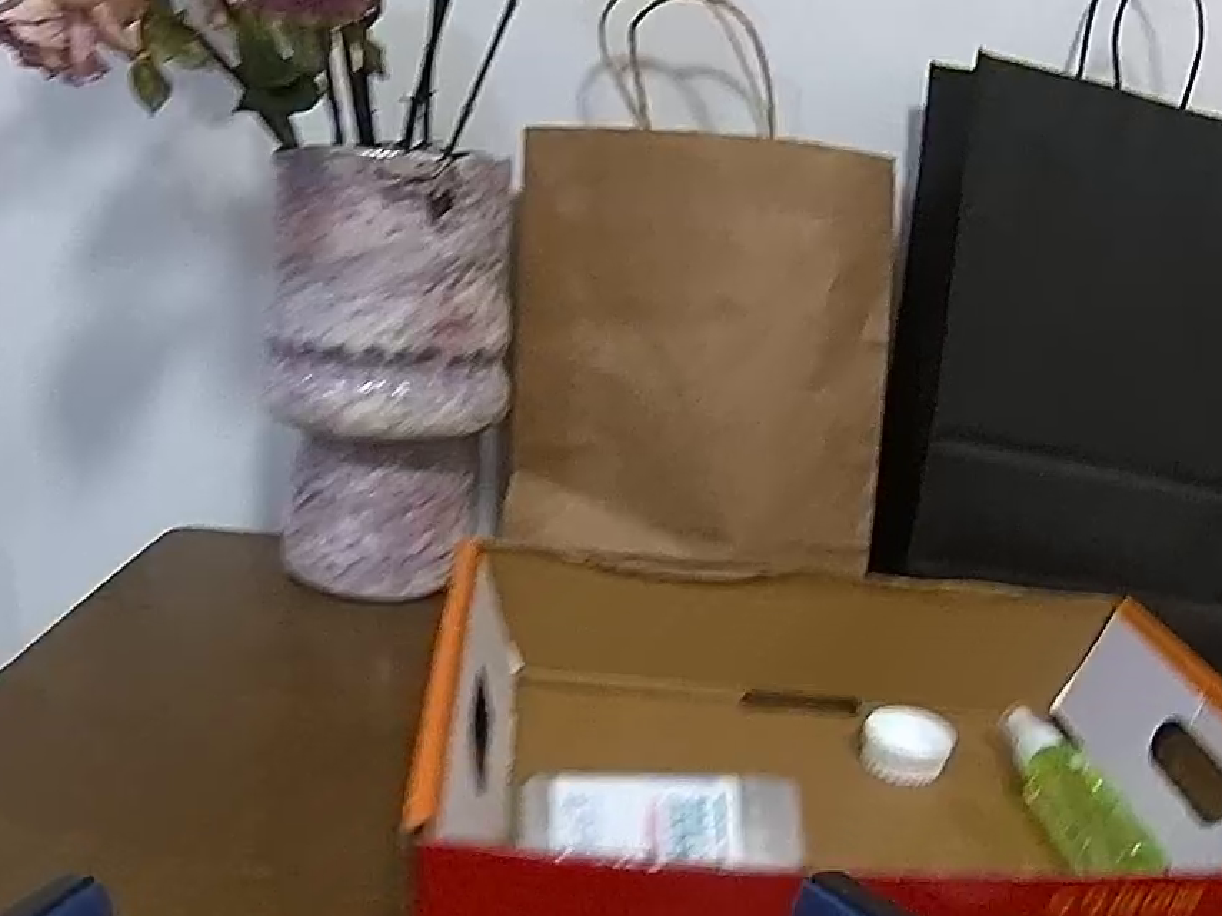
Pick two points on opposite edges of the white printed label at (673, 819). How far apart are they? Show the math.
True size ≈ 5.5 cm
Opposite edges: (549, 818), (741, 821)
Size in pixels = √((741 - 549)² + (821 - 818)²) = 192 px
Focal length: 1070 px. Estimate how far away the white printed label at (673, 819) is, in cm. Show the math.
Depth = focal length · true size / size in pixels = 1070 · 5.5 / 192 = 30.7 cm
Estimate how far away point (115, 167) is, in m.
0.61
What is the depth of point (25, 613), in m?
0.75
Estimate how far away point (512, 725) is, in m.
0.45
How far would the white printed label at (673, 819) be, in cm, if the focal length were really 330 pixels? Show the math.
Depth = focal length · true size / size in pixels = 330 · 5.5 / 192 = 9.5 cm
